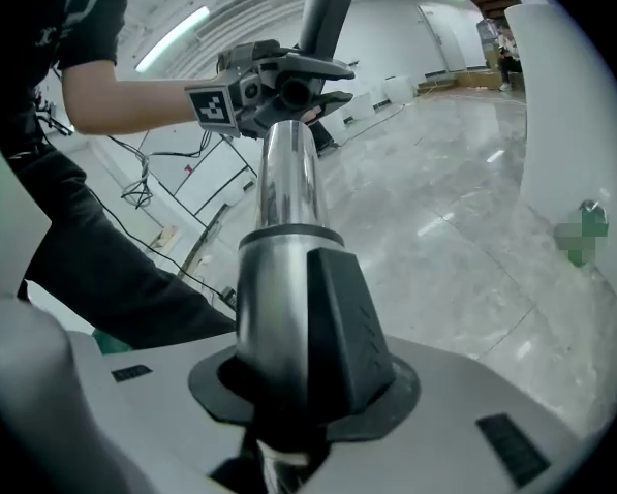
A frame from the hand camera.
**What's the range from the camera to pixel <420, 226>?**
The camera is separated from pixel <420, 226> by 47.5 cm.

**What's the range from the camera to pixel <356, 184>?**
The camera is separated from pixel <356, 184> by 88.1 cm.

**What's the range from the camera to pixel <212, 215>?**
The camera is separated from pixel <212, 215> by 286.9 cm.

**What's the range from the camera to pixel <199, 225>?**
The camera is separated from pixel <199, 225> by 242.9 cm.

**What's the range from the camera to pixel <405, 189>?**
The camera is separated from pixel <405, 189> by 62.8 cm.

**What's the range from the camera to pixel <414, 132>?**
The camera is separated from pixel <414, 132> by 98.9 cm.

